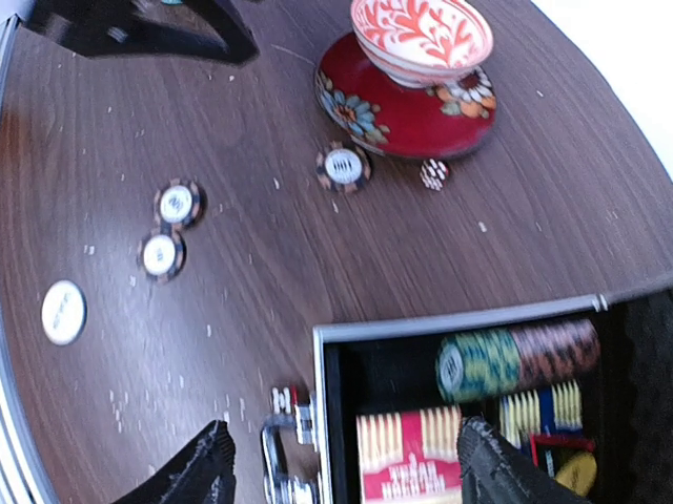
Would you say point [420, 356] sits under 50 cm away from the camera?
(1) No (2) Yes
2

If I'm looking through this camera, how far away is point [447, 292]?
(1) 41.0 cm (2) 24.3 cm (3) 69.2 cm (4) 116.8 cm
2

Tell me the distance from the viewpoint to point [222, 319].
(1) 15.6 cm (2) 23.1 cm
2

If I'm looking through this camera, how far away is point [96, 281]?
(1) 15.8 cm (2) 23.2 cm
2

